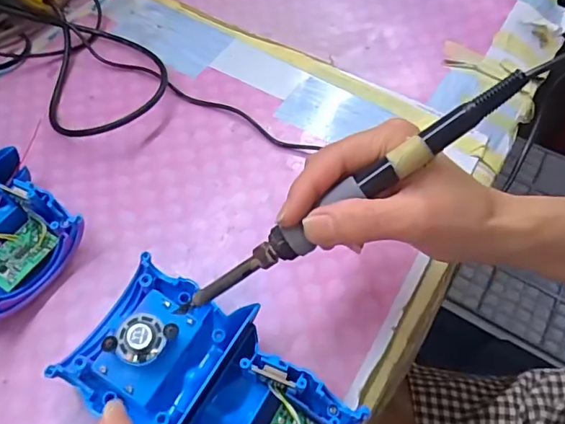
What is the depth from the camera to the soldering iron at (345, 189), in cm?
25.1
